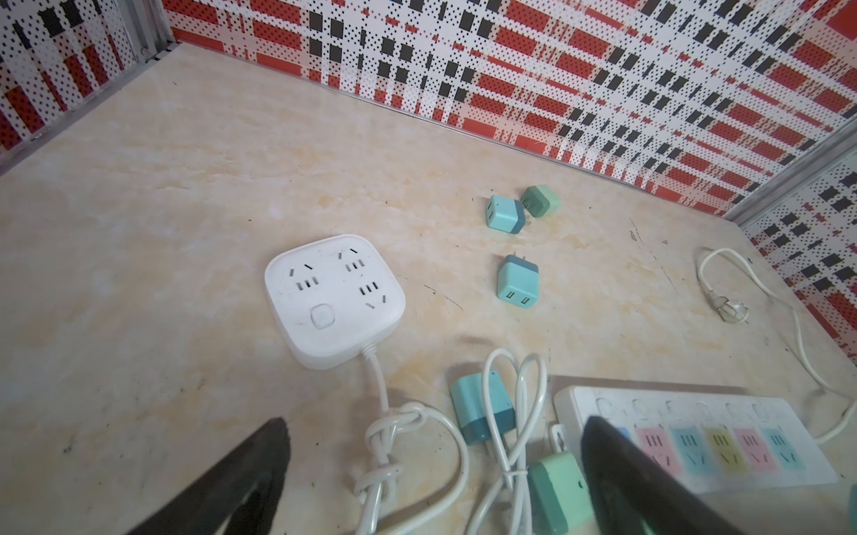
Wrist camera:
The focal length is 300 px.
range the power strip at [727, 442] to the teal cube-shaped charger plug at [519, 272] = 0.243 m
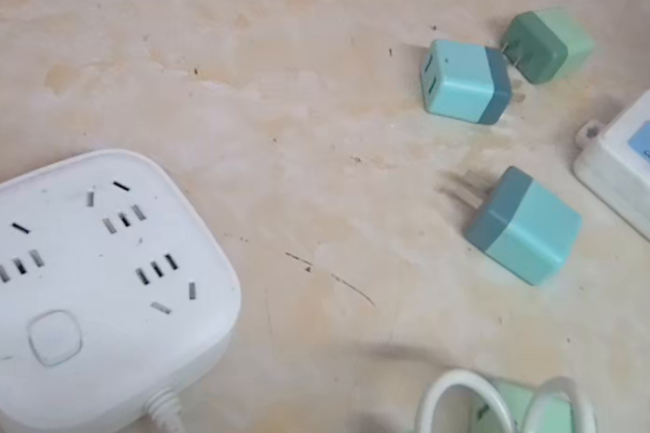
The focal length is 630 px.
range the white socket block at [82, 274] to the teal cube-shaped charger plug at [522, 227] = 0.205 m
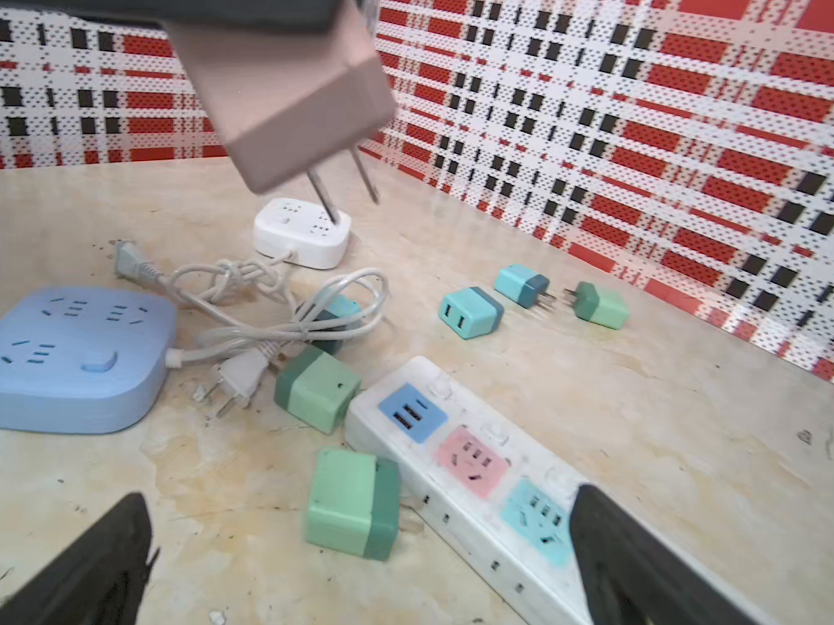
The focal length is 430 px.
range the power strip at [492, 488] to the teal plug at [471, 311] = 0.176 m
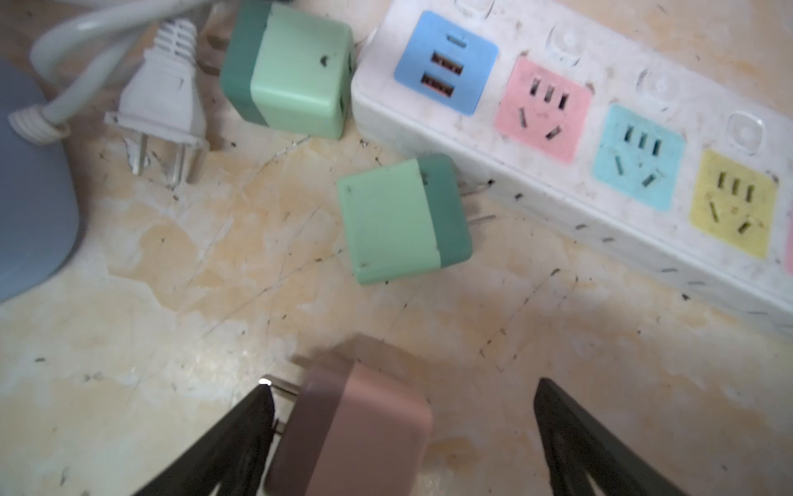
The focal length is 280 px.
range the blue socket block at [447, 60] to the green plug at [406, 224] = 0.064 m
